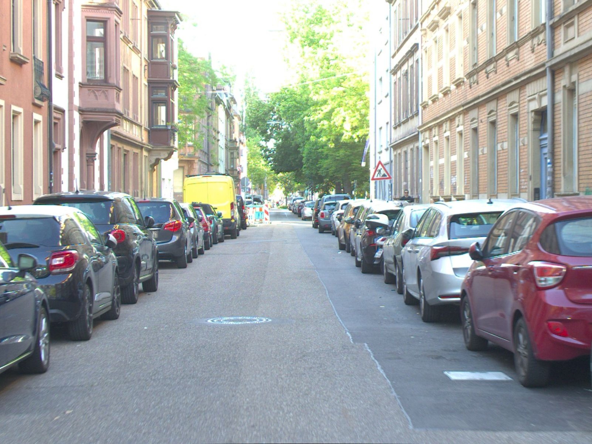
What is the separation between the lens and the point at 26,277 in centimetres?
1009

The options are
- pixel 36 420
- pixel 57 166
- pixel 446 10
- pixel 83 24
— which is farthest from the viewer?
pixel 446 10

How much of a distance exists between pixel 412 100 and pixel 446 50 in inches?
480

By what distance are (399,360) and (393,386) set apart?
150 cm

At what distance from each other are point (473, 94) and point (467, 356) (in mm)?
27773

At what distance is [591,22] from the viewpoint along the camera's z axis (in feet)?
77.8

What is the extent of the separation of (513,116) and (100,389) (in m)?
23.7

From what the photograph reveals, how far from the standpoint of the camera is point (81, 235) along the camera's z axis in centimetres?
1349

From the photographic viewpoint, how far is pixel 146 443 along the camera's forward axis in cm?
773

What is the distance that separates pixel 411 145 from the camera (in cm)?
5892

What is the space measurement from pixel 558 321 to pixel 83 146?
30.2m

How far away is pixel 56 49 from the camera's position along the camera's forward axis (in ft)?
114

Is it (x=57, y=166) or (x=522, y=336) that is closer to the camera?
(x=522, y=336)

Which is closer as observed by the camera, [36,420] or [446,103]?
[36,420]

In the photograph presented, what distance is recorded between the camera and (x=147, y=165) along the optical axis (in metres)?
56.7

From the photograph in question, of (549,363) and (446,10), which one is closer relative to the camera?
(549,363)

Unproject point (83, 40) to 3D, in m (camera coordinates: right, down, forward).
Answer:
(-6.48, -5.48, 38.60)

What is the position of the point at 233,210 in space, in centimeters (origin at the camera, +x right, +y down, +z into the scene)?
(-240, -43, 4869)

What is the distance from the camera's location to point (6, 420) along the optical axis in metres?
8.70

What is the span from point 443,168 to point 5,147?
71.6 ft

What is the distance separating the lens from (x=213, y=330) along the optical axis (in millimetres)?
14128

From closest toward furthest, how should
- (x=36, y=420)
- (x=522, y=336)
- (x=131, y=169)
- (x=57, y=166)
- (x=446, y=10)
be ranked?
(x=36, y=420) < (x=522, y=336) < (x=57, y=166) < (x=446, y=10) < (x=131, y=169)

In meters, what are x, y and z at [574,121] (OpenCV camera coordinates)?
(5.52, -1.99, 25.15)
